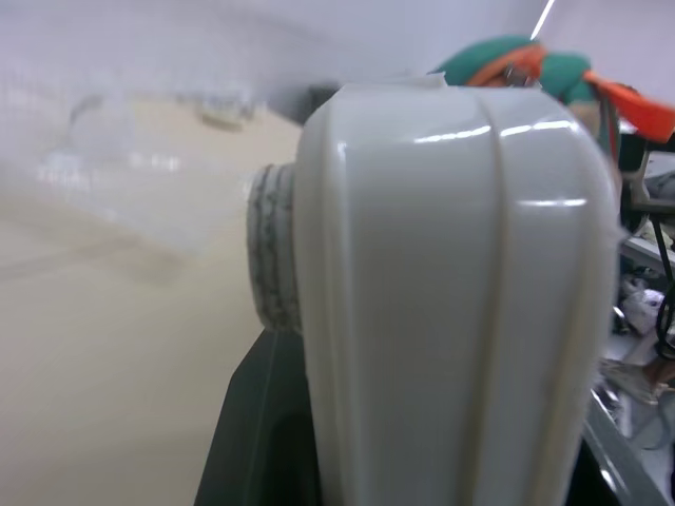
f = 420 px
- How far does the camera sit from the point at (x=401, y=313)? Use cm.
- 5.3cm.
